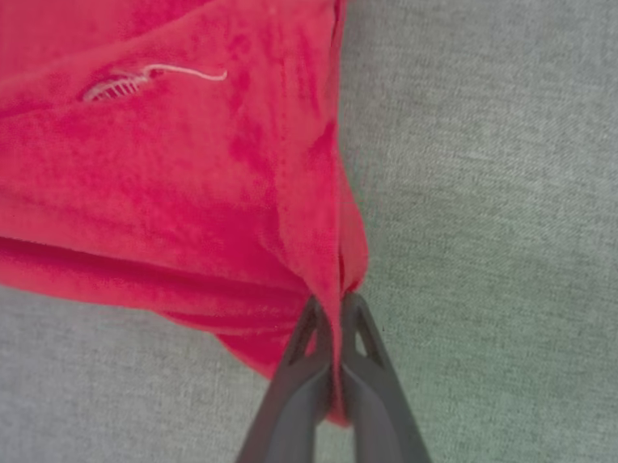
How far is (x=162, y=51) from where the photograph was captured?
4.83 inches

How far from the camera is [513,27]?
116 millimetres

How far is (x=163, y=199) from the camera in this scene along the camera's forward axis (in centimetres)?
12.4

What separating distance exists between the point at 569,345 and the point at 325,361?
0.281 feet

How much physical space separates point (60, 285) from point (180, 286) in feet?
0.137

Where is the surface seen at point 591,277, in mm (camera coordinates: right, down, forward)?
(84, 14, 113)

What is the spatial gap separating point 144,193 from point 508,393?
12.7cm

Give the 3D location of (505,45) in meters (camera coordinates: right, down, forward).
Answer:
(0.059, -0.056, 0.116)

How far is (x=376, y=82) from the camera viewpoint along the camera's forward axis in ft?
0.397

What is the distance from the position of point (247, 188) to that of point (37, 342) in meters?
0.094

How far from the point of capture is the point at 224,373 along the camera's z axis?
13.1cm

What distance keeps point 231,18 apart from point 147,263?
0.077 metres

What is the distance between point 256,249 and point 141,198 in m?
0.039

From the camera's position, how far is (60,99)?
129 millimetres

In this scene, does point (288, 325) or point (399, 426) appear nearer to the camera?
point (399, 426)

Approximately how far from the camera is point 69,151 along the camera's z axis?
0.130 meters

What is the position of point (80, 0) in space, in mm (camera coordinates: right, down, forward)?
(-74, -75, 130)

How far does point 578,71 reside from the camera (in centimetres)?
11.4

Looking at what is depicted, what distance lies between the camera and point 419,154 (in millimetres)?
119
